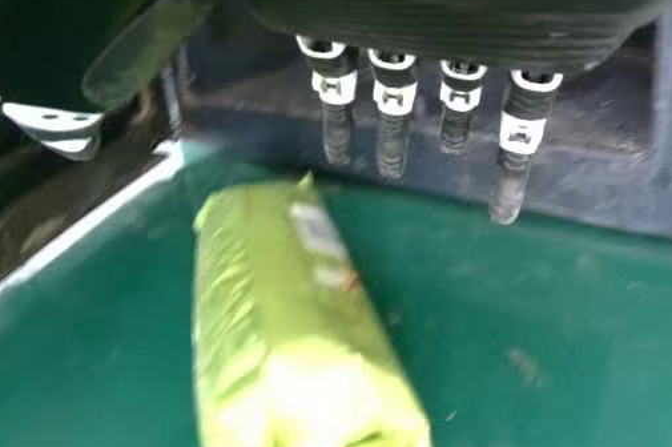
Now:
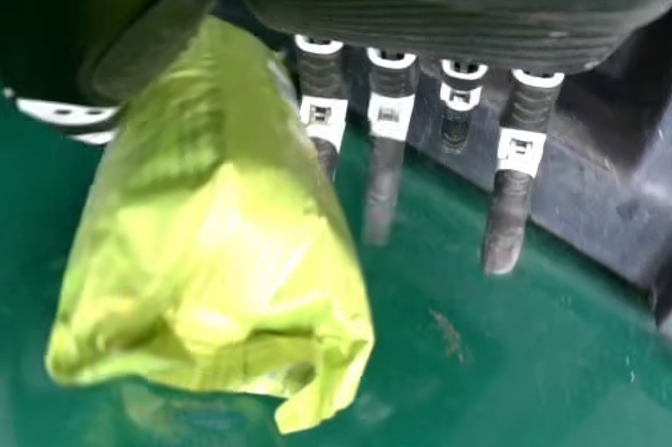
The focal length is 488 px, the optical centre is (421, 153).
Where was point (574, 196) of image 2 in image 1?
[611, 186]
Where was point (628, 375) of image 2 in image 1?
out of view
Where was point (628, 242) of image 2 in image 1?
out of view
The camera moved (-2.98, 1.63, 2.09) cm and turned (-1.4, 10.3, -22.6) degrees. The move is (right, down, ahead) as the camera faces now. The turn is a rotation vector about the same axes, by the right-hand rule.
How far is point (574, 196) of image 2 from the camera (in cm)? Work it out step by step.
Match in image 1: (611, 186)
Lens distortion: too large to triangulate
Depth by eye ≈ 20.9 cm
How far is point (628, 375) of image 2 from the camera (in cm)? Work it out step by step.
Match in image 1: out of view, so can't triangulate
Depth by eye ≈ 14.8 cm
